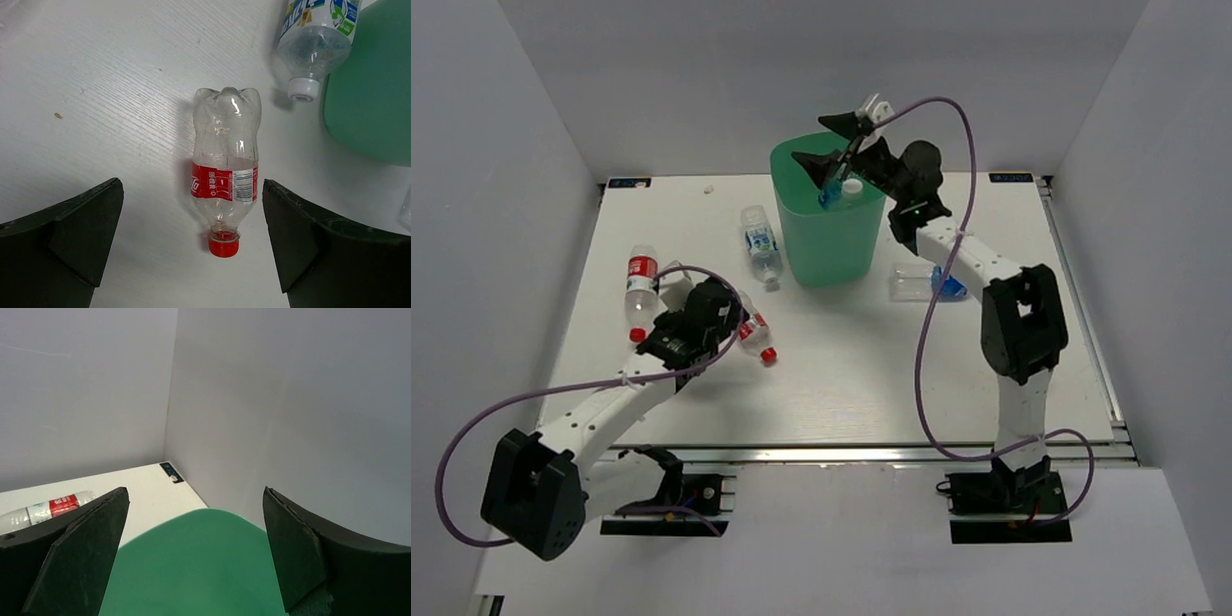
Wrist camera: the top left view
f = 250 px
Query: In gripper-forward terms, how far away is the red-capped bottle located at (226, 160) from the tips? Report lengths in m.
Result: Still 0.050 m.
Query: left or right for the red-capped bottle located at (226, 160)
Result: I'm going with right.
